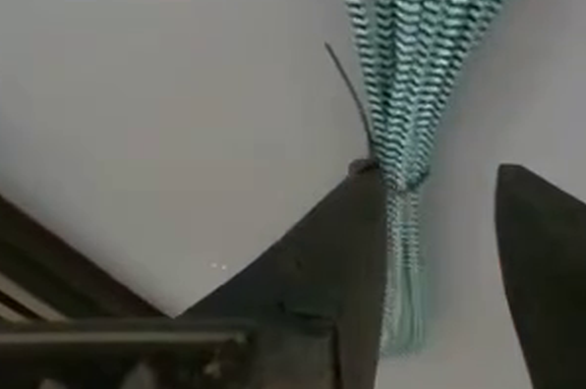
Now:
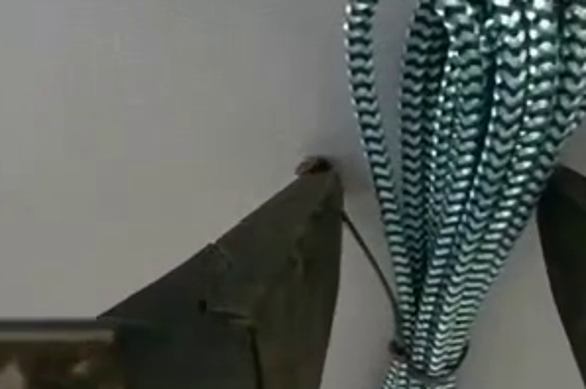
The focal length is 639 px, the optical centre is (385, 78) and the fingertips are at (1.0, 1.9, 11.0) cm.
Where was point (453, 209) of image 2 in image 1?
[406, 49]
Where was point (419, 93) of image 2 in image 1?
out of view
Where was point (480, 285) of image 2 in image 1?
[432, 114]
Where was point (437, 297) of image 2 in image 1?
[401, 121]
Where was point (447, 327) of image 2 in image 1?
[411, 150]
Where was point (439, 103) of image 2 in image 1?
out of view
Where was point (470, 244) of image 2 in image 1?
[422, 78]
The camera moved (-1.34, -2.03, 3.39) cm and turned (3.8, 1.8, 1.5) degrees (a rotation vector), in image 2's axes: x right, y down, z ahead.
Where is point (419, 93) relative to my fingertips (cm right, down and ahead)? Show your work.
Same point in image 1: out of view, so can't triangulate
Depth by eye ≈ 9.2 cm
Right of the camera = (x − centre x) × depth ÷ focal length = (419 − 385) × 9.2 ÷ 639 = 0.5 cm
Down from the camera = (y − centre y) × depth ÷ focal length = (93 − 78) × 9.2 ÷ 639 = 0.2 cm
From the fingertips = (right, down, depth) − fingertips = (0.5, 0.2, 9.2) − (1.0, 1.9, 11.0) = (-0.5, -1.7, -1.8) cm
Would the fingertips close on that exact spot? no
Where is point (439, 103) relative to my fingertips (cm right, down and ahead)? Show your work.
Same point in image 1: out of view, so can't triangulate
Depth by eye ≈ 9.0 cm
Right of the camera = (x − centre x) × depth ÷ focal length = (439 − 385) × 9.0 ÷ 639 = 0.8 cm
Down from the camera = (y − centre y) × depth ÷ focal length = (103 − 78) × 9.0 ÷ 639 = 0.4 cm
From the fingertips = (right, down, depth) − fingertips = (0.8, 0.4, 9.0) − (1.0, 1.9, 11.0) = (-0.2, -1.5, -2.0) cm
Would the fingertips close on that exact spot? no
